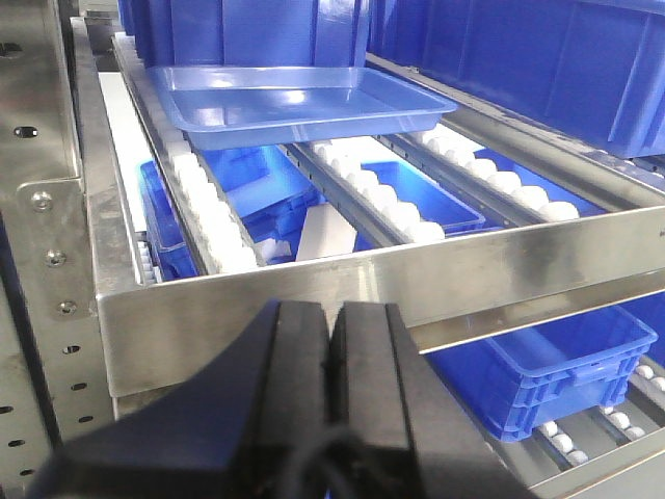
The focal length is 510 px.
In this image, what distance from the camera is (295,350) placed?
0.096m

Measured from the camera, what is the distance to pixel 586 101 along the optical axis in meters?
0.620

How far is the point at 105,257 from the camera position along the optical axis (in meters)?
0.278

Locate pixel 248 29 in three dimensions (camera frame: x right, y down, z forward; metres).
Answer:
(-0.099, -0.272, 0.711)

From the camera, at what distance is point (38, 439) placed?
0.454 m

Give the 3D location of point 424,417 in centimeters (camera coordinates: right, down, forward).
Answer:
(1.5, 2.8, 7.7)

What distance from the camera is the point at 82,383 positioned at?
0.430 m

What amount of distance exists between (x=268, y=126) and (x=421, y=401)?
466mm

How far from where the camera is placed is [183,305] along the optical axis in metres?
0.272

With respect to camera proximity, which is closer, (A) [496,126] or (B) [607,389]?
(A) [496,126]

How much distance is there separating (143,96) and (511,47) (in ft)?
1.599

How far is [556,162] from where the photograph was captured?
21.67 inches

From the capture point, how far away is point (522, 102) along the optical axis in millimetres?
704

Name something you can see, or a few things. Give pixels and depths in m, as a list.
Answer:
- steel shelf [343, 291]: 0.318 m
- light blue tray [296, 102]: 0.669 m

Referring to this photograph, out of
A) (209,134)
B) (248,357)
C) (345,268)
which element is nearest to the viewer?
(248,357)

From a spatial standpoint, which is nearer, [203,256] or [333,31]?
[203,256]

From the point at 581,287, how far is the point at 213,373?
0.421 meters

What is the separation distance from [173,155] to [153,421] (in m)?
0.420
